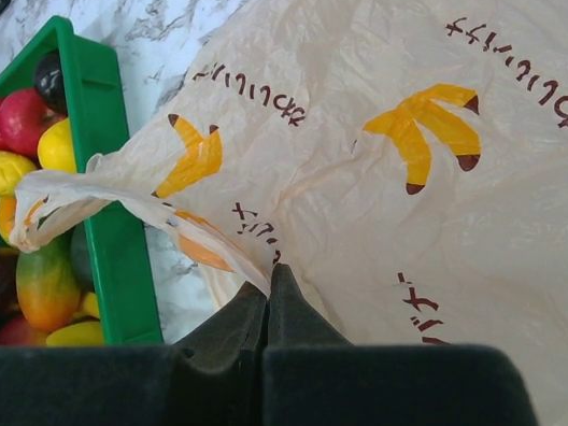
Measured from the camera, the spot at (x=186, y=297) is 39.4 cm away.
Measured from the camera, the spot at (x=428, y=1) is 24.5 cm away.
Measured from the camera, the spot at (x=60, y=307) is 40.4 cm away.
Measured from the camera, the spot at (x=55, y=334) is 38.0 cm away.
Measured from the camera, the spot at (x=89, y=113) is 39.8 cm away.
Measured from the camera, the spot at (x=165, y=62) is 39.7 cm away.
